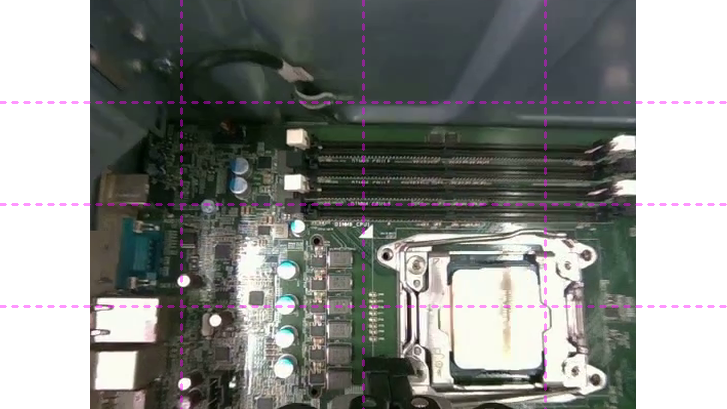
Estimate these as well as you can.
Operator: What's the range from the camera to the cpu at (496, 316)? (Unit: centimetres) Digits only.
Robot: 17.8
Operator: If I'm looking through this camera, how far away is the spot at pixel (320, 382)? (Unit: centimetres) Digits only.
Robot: 17.7
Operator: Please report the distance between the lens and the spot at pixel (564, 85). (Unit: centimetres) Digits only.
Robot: 16.6
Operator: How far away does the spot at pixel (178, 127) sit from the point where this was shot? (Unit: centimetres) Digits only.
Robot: 19.7
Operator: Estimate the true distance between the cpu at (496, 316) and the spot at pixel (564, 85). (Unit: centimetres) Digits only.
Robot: 10.1
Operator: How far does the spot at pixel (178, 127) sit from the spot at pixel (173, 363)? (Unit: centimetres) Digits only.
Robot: 11.0
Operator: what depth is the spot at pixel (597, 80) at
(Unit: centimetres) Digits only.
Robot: 16.1
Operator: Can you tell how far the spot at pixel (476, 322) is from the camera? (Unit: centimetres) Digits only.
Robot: 17.7
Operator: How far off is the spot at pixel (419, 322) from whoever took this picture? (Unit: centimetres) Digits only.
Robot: 17.8
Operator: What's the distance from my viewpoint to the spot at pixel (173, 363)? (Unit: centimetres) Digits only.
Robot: 17.6
